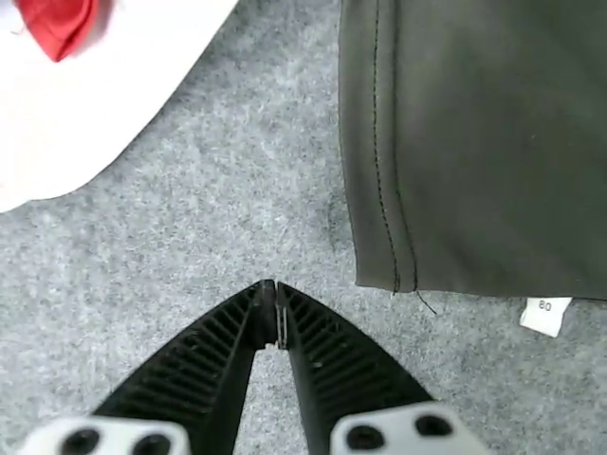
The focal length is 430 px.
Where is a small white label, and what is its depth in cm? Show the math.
Position in the image: (545, 315)
Endpoints: (527, 304), (562, 318)
Apparent size = √((562 - 527)² + (318 - 304)²) = 38 px
Physical size ≈ 1.5 cm
Distance from the camera = focal length × physical size / apparent size = 430 × 1.5 / 38 = 17.0 cm
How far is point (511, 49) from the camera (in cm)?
14.1
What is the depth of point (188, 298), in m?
0.165
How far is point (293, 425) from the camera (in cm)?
17.7
